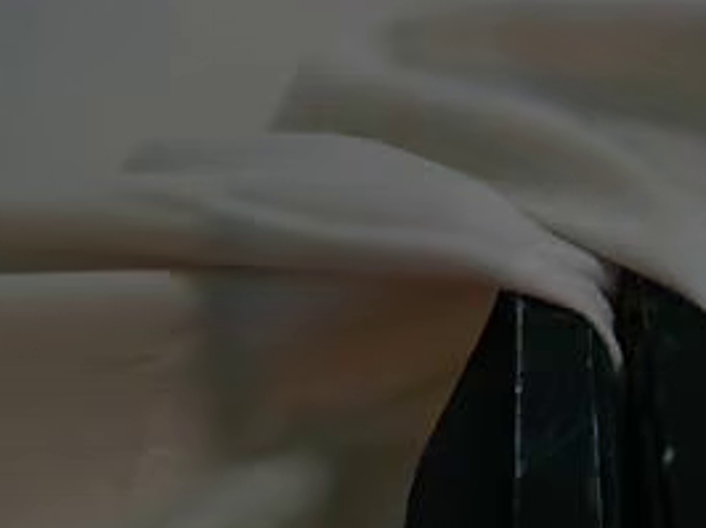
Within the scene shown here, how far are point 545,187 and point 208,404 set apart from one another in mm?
43

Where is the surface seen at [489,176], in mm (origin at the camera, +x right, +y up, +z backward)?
(15, 10, -122)

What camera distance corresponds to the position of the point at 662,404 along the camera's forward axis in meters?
0.08

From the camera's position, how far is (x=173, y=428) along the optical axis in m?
0.12

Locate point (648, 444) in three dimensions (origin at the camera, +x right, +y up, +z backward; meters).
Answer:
(0.020, -0.013, -0.074)

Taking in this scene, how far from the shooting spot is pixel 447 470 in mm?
78

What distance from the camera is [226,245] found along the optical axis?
11.8 centimetres

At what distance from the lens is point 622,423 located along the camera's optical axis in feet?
0.26

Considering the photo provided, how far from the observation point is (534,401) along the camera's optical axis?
0.260 feet

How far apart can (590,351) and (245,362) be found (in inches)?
1.82

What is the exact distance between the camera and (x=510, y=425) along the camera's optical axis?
0.255 feet

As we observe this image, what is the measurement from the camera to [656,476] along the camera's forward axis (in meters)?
0.07

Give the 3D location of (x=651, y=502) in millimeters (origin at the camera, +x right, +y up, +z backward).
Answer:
(20, -16, -71)

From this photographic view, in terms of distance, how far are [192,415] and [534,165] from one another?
0.154ft

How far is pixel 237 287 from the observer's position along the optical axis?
4.76 inches
